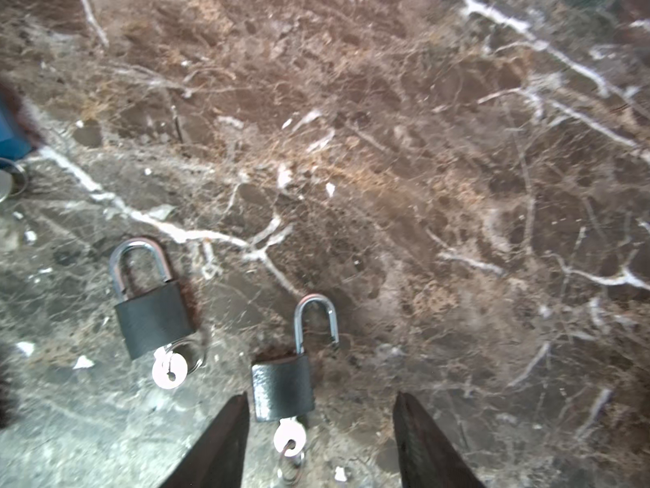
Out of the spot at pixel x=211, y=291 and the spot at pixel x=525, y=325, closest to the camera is the spot at pixel x=211, y=291.
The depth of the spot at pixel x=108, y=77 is 16.6 centimetres.
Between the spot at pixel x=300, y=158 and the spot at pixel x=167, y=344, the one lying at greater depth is the spot at pixel x=300, y=158.
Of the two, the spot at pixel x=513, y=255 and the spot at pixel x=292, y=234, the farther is the spot at pixel x=513, y=255.
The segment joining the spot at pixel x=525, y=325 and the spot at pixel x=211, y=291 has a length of 20.7 centimetres.
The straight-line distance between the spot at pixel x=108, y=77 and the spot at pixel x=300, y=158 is 12.4 centimetres.
